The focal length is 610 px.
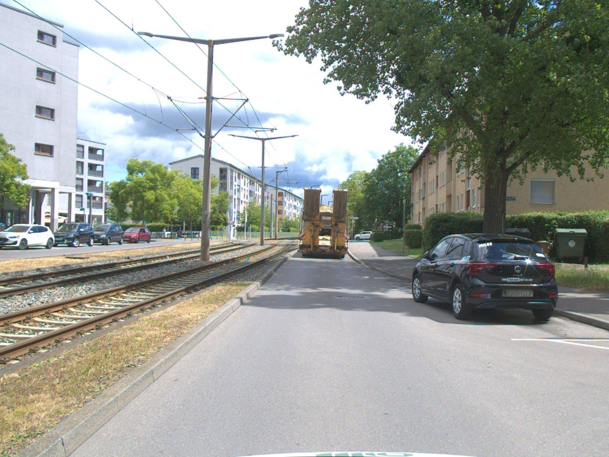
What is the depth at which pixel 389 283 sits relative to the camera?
18.1m

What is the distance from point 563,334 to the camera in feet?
29.6

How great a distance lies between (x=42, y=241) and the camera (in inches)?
1527

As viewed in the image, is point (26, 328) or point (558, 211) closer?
point (26, 328)

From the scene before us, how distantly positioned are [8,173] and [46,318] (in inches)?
998

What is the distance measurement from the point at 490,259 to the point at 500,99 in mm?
13788

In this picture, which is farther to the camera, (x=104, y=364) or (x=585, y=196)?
(x=585, y=196)

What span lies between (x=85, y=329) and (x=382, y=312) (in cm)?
508

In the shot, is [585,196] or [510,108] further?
[585,196]

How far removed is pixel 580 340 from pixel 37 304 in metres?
10.4

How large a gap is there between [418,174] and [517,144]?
57.2m

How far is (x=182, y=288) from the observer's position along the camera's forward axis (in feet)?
55.9

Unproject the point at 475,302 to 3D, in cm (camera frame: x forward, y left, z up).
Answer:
(1004, -283, -117)

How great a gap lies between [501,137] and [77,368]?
17822mm

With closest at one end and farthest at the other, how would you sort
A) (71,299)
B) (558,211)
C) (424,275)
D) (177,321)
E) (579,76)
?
1. (177,321)
2. (424,275)
3. (71,299)
4. (579,76)
5. (558,211)

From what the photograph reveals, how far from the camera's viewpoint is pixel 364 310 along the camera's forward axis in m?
11.5

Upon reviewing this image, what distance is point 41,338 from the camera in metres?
8.24

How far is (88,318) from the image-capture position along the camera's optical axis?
1137cm

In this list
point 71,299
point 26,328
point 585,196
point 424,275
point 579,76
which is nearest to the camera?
point 26,328

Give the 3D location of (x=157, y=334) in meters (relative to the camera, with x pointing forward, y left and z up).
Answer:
(8.29, 1.96, -1.34)

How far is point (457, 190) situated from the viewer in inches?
1884

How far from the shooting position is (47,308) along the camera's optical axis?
11.4 m

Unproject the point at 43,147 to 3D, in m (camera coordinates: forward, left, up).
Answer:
(49.12, 20.43, 6.03)
